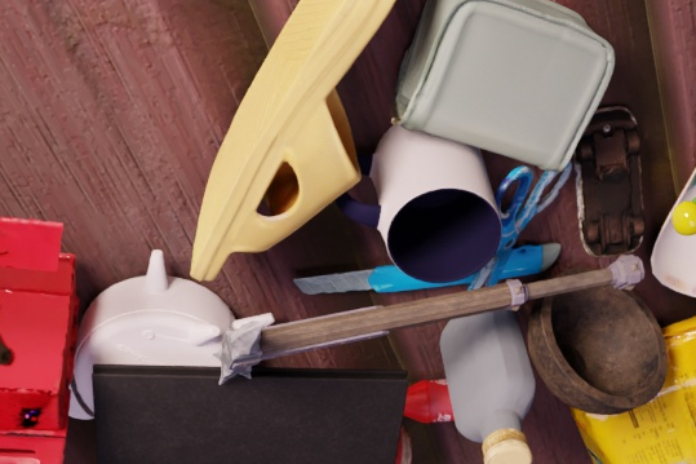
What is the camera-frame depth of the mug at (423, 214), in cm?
82.2
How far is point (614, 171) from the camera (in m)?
0.855
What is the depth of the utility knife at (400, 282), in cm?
92.1
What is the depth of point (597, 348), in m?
0.912
